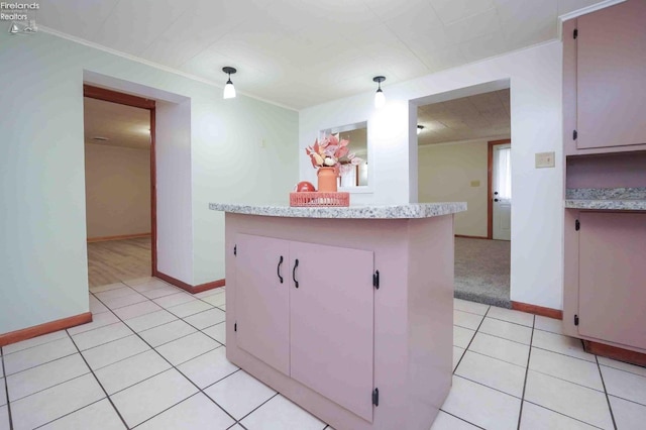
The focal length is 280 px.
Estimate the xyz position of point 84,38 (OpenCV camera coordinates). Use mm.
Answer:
(-1965, -1450, 2326)

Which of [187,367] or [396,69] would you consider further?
[396,69]

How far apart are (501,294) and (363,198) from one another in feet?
5.94

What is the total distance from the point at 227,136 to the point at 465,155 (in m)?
5.86

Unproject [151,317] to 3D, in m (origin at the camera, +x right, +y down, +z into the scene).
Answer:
(-1.49, 0.89, 2.46)

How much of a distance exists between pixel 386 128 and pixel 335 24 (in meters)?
1.45

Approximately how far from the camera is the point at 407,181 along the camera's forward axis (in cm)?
324

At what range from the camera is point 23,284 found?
2115mm

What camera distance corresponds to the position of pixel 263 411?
1.36m

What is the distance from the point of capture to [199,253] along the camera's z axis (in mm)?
3188

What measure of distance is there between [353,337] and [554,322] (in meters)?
2.16

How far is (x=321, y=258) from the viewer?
4.05ft

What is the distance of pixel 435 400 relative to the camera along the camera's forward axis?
4.24 feet

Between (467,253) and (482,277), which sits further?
(467,253)

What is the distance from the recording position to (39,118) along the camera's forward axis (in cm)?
217

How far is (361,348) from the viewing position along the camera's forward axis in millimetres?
1111

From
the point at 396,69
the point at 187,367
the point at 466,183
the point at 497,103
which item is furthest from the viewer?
the point at 466,183

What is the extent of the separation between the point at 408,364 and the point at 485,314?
6.27 feet

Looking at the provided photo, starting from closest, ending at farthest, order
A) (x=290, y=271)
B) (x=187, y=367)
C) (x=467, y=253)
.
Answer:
(x=290, y=271), (x=187, y=367), (x=467, y=253)

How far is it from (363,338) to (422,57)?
263 centimetres

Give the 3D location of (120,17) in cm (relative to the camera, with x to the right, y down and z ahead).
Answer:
(-148, -144, 206)

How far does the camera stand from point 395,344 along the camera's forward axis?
103 centimetres

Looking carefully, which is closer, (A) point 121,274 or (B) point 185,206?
(B) point 185,206
